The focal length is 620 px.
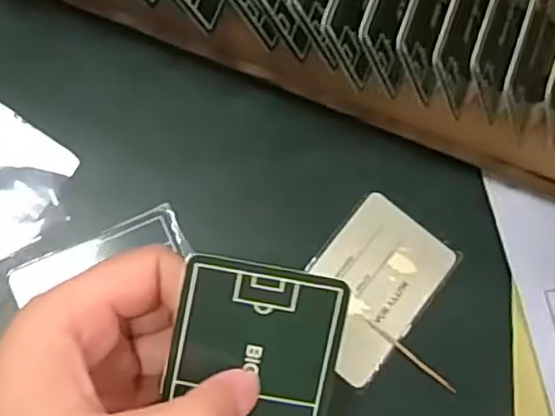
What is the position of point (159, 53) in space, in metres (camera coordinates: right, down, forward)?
(-0.066, -0.086, 0.336)

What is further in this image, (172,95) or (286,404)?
(172,95)

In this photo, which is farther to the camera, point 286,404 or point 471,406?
point 471,406

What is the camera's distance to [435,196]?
338mm

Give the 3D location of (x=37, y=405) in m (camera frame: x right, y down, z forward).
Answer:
(-0.070, 0.057, 0.178)

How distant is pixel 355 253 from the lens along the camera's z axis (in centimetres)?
32.6

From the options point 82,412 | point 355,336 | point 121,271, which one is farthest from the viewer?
point 355,336

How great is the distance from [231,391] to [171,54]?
0.672 feet

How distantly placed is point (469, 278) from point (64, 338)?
8.58 inches

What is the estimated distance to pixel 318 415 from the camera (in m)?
0.211

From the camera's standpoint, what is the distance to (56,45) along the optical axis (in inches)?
12.98

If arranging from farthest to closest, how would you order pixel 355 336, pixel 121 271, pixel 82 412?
pixel 355 336 → pixel 121 271 → pixel 82 412

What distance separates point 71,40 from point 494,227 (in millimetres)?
248

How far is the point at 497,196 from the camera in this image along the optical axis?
13.48 inches

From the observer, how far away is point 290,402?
0.210 meters

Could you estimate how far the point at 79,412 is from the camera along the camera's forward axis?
0.592ft

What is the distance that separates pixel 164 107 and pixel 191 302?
0.530 ft

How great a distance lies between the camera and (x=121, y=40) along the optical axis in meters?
0.334

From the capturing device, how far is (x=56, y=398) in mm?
180

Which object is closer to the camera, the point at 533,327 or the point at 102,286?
the point at 102,286

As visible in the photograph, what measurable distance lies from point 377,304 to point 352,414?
0.054 meters

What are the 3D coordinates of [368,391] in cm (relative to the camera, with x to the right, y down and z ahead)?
(4.2, 8.8, 31.7)

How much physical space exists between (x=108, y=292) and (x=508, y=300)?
0.218 m
